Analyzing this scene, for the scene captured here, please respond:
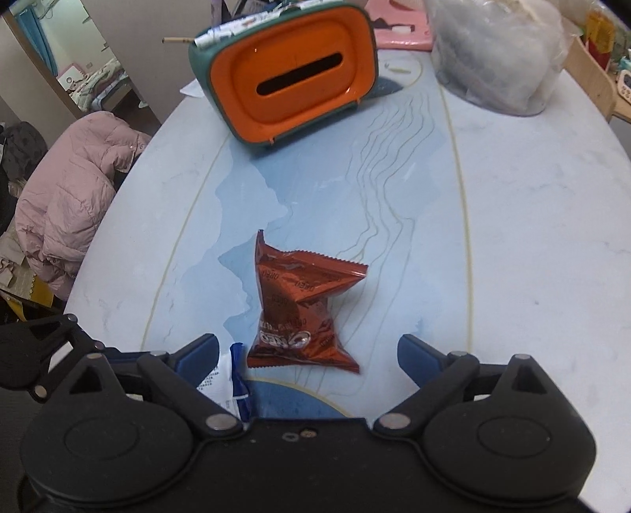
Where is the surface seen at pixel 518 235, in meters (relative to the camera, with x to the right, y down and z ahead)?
(0.189, -0.031, 0.217)

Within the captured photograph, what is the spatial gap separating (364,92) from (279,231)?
201 millimetres

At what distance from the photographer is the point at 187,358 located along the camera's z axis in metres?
0.101

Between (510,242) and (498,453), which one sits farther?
(510,242)

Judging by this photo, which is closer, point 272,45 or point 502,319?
point 502,319

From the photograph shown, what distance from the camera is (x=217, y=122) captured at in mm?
392

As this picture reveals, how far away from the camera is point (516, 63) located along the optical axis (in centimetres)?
21.5

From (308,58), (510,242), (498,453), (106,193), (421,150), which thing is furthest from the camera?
(106,193)

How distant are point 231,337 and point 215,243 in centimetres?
10.1

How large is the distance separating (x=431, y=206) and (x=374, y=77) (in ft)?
0.577

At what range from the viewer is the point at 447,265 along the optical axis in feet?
0.732

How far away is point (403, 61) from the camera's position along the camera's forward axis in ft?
1.224

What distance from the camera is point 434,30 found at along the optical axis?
0.264m

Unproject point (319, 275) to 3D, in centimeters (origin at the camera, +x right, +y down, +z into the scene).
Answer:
(0.6, 0.4, 18.0)

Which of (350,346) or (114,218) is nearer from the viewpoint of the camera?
(350,346)

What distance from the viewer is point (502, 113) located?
0.282 m

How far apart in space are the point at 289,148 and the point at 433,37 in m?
0.267

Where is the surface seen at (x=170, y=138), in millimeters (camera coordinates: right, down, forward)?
(-230, -215, 410)

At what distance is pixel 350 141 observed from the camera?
30.9cm

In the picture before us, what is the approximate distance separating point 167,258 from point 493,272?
0.319 m

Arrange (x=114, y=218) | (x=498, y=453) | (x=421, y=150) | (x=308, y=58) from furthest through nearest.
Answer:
(x=114, y=218)
(x=421, y=150)
(x=308, y=58)
(x=498, y=453)

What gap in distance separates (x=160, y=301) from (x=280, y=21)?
0.985 feet

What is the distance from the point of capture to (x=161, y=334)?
0.839 feet
